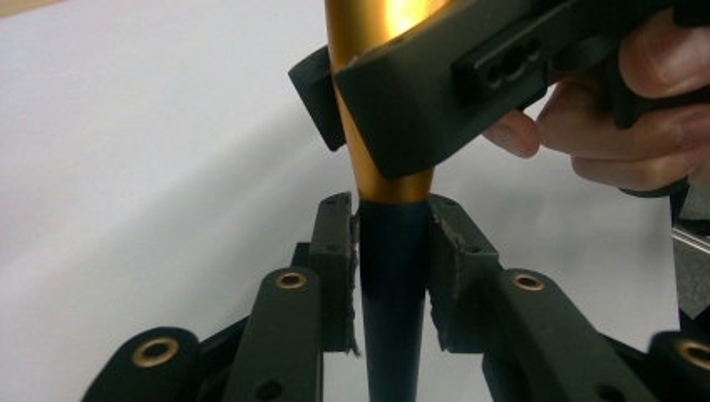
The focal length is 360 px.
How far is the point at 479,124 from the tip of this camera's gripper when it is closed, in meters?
0.056

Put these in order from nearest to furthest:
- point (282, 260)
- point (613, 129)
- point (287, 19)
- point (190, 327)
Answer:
point (613, 129), point (190, 327), point (282, 260), point (287, 19)

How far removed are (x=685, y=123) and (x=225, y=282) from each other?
18.3 cm

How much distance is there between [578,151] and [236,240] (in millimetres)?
155

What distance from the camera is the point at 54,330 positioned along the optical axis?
0.470ft

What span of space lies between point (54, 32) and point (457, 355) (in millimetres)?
367

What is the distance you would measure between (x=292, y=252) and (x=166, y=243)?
6.1 cm

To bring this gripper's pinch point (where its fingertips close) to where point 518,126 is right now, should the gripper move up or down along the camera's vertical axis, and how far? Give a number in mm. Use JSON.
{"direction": "up", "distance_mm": 32}

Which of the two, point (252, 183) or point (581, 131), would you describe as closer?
point (581, 131)

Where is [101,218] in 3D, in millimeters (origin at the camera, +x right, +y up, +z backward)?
(-126, -9, -180)

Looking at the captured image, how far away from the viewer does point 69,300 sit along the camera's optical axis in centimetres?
15.2

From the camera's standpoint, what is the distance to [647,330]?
0.179 m

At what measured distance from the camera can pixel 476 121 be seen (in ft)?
0.195

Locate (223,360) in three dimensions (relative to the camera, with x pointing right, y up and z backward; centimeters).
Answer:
(-2.3, -2.9, -6.4)

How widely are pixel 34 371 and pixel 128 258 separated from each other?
0.051m

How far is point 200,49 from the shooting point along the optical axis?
29.4 centimetres

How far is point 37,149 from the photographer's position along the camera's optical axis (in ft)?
0.668

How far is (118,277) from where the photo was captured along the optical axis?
0.529 ft

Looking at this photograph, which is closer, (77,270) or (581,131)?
(581,131)

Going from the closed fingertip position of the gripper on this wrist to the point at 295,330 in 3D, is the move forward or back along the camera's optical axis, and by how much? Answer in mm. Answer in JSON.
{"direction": "back", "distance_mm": 58}

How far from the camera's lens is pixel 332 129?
9.1 cm

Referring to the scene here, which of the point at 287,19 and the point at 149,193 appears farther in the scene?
the point at 287,19

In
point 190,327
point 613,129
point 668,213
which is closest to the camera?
point 613,129

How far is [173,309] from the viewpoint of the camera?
0.509 feet

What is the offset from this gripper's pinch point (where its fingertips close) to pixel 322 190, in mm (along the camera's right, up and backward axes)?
(-29, 13, -99)

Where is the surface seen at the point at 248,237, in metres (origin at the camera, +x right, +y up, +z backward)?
(-0.053, -0.019, -0.184)

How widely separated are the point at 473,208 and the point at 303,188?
0.333ft
